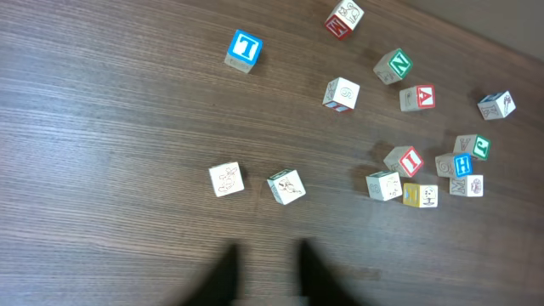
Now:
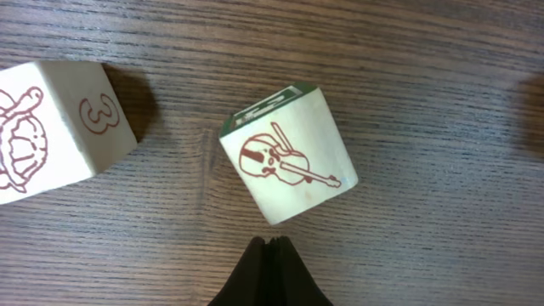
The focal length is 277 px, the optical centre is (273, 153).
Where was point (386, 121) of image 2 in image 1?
[312, 180]
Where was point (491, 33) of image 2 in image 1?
[338, 156]
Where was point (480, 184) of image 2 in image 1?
[344, 202]
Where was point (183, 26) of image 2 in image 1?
[257, 152]
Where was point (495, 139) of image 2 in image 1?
[346, 187]
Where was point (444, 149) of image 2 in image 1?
[331, 189]
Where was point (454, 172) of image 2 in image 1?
[335, 197]
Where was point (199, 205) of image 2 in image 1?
[255, 207]
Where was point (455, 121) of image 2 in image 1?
[333, 180]
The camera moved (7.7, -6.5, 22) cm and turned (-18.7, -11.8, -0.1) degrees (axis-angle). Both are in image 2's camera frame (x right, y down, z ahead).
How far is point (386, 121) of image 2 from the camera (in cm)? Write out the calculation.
Match in image 1: (312, 180)
Lens distortion: small
With the camera's turn undone = (312, 180) rotated by (18.7, 11.8, 0.1) degrees = (375, 87)
Shift in y = 87 - 121 = -34 px
Pixels from centre = 87 - 153 = -66 px
Depth = (focal length * move down - pixels from centre * move ahead) / shift = (277 * (-6.5) - (-66) * 22) / (-34) = (-1800.5 - (-1452)) / (-34) = -348.5 / (-34) = 10.2 cm
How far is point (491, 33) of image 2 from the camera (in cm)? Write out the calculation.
Match in image 1: (338, 156)
Lens distortion: small
With the camera's turn undone = (338, 156) rotated by (18.7, 11.8, 0.1) degrees = (408, 59)
Shift in x = 408 - 491 = -83 px
Pixels from centre = 408 - 273 = 135 px
Depth = (focal length * move right - pixels from centre * move ahead) / shift = (277 * 7.7 - 135 * 22) / (-83) = (2132.9 - 2970) / (-83) = -837.1 / (-83) = 10.1 cm
